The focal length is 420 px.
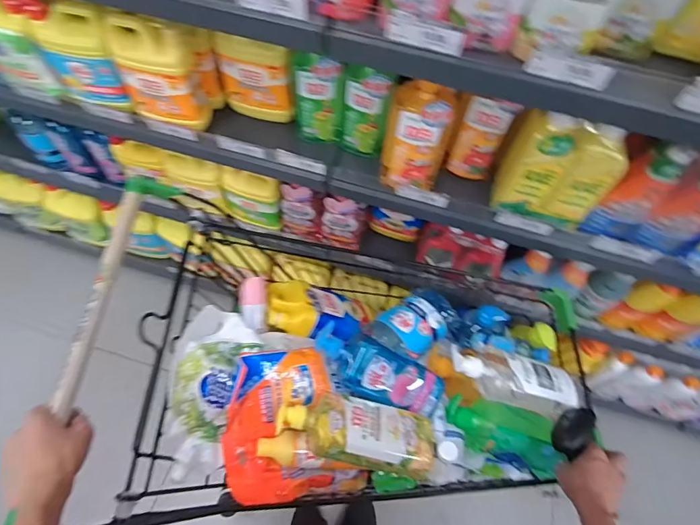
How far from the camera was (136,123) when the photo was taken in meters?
0.94

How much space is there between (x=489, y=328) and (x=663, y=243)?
36.8 centimetres

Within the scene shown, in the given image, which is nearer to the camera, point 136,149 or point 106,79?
point 106,79

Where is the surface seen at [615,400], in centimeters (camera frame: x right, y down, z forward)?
(91.0, 47.3, 143.4)

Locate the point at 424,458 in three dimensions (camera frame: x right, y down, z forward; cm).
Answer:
(11.5, 30.4, 65.0)

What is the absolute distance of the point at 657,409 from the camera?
1436 millimetres

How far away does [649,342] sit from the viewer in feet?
3.67

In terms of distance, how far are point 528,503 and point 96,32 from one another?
1790mm

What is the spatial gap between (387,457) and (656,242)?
2.182 feet

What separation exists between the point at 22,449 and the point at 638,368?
56.40 inches

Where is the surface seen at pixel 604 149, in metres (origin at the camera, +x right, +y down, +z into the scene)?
(0.412, -0.183, 0.678)

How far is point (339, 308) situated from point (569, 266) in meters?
0.54

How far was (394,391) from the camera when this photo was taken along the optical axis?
2.321 ft

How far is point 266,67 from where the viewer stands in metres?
0.83

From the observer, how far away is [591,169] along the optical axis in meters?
0.71

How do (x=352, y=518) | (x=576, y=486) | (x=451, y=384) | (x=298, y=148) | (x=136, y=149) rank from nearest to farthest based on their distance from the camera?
(x=576, y=486) < (x=451, y=384) < (x=298, y=148) < (x=136, y=149) < (x=352, y=518)

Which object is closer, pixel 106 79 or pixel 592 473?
pixel 592 473

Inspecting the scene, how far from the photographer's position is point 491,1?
52.7cm

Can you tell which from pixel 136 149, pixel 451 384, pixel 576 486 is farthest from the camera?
pixel 136 149

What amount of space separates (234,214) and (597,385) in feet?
4.33

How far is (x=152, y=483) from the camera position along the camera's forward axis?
0.60m

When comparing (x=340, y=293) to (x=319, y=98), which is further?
(x=340, y=293)

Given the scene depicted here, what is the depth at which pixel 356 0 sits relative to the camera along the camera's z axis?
57.3 centimetres
